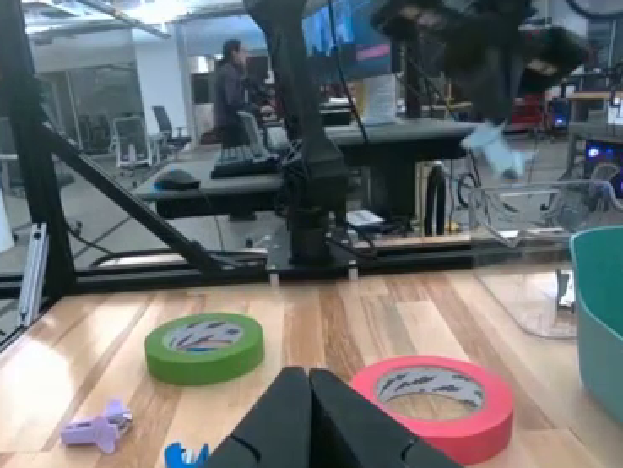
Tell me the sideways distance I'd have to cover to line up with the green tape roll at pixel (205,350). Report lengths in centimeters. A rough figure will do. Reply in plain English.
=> For the fingers to line up with the green tape roll at pixel (205,350), the hand should shift 6 cm to the left.
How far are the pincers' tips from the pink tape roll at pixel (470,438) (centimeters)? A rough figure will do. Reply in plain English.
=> The straight-line distance between the gripper tips and the pink tape roll at pixel (470,438) is 29 cm.
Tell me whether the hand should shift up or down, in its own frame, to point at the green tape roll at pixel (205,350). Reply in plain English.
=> In the tool frame, pointing straight at the green tape roll at pixel (205,350) requires the gripper to move down.
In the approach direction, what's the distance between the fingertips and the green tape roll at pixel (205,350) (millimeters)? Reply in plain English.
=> In the gripper's forward direction, the gap from the tips to the green tape roll at pixel (205,350) measures 373 mm.
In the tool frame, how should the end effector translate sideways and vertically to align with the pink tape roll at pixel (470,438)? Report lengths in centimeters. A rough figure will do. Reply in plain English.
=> To line the gripper up with the pink tape roll at pixel (470,438) in its own frame, it should move 13 cm to the right and 16 cm down.
